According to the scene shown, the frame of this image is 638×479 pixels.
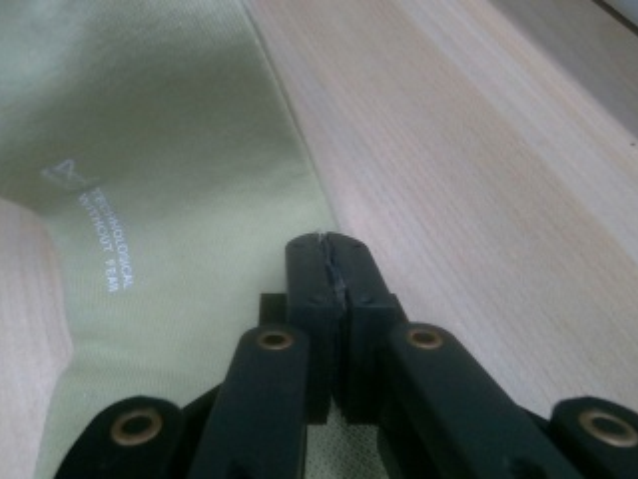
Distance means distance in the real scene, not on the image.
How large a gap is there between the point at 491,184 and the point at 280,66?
8.4 centimetres

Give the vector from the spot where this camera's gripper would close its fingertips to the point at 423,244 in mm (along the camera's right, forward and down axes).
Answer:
(30, 12, -7)

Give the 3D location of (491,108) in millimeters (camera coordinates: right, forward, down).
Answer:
(56, 147, -43)

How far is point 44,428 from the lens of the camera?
10.3cm

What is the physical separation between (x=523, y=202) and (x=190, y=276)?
97mm

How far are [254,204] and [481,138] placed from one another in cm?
7.6

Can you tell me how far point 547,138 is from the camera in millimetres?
141

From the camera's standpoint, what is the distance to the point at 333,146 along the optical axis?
0.461ft

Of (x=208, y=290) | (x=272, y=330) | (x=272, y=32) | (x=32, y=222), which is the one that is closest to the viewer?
(x=272, y=330)

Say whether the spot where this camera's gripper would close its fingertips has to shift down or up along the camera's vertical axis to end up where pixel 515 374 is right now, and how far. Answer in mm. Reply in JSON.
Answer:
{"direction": "down", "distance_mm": 24}

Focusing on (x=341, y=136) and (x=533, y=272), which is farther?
(x=341, y=136)

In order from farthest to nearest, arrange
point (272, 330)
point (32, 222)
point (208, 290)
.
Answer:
point (32, 222)
point (208, 290)
point (272, 330)

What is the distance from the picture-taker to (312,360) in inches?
2.96

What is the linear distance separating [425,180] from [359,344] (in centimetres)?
7.4

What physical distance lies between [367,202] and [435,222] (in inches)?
0.80

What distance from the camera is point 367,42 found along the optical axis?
0.161 m

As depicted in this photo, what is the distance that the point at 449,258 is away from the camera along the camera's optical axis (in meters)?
0.123

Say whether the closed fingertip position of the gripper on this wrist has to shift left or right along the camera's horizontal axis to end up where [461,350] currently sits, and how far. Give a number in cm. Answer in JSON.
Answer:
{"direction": "right", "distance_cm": 2.3}

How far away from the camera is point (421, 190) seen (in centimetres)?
13.3

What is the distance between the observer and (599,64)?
154mm

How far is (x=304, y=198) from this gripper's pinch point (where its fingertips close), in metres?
0.021

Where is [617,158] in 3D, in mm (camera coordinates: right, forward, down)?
(89, 137, -24)

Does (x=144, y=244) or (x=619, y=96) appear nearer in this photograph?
(x=144, y=244)

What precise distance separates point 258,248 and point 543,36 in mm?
131

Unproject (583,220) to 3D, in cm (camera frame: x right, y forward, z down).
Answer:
(7.4, 12.8, -0.5)

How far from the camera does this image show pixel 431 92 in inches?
5.90

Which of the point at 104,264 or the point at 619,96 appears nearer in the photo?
the point at 104,264
